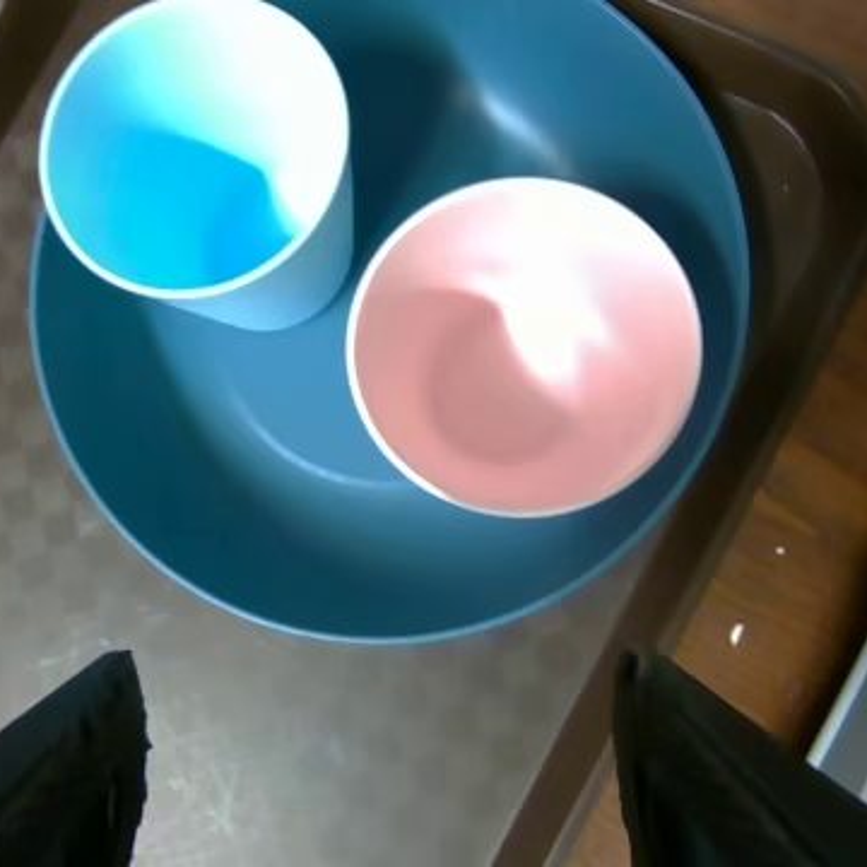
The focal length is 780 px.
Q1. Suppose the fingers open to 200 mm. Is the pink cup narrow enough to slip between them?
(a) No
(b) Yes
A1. (b)

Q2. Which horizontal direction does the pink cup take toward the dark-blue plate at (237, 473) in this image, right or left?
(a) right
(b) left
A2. (b)

